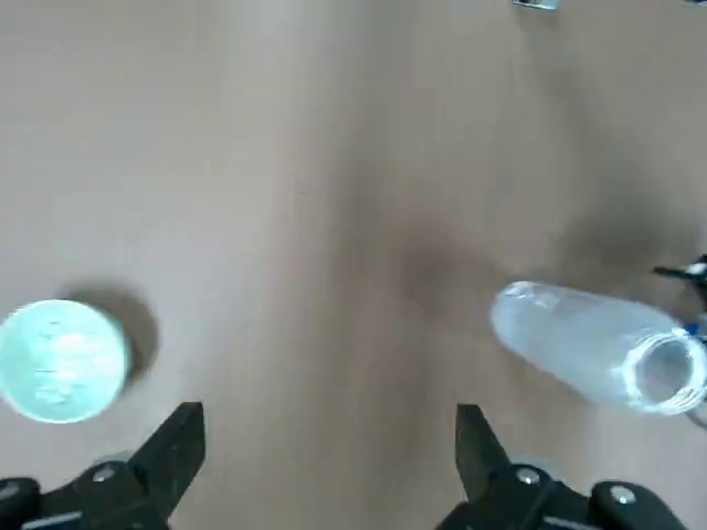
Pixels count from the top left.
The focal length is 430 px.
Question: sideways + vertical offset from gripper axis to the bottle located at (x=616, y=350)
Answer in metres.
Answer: Shift 0.190 metres right and 0.023 metres down.

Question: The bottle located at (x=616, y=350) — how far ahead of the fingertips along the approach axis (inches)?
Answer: That'd be 5.7 inches.

